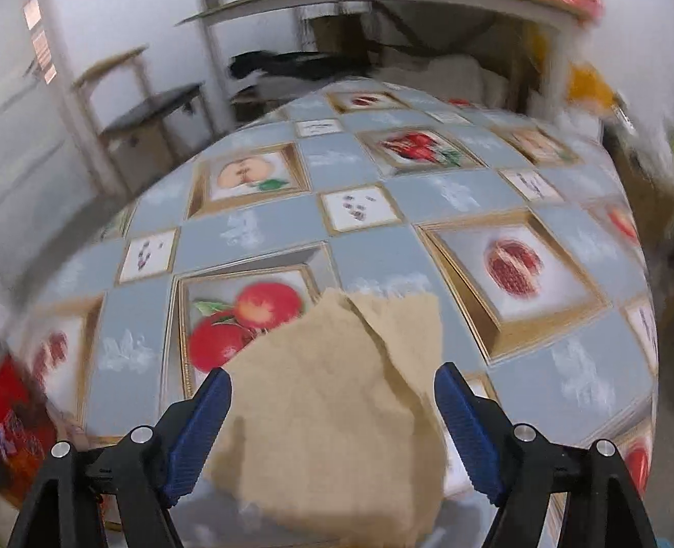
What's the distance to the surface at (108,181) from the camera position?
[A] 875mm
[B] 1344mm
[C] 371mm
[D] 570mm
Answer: [B] 1344mm
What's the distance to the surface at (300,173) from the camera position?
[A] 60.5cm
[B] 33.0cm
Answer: [B] 33.0cm
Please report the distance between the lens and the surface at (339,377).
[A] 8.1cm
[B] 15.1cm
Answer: [B] 15.1cm
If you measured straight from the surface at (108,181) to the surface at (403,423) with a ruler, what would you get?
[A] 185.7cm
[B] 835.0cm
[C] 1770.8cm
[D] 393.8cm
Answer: [A] 185.7cm
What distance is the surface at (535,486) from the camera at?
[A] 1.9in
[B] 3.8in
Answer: [A] 1.9in
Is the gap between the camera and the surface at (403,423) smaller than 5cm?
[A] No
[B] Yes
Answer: [A] No
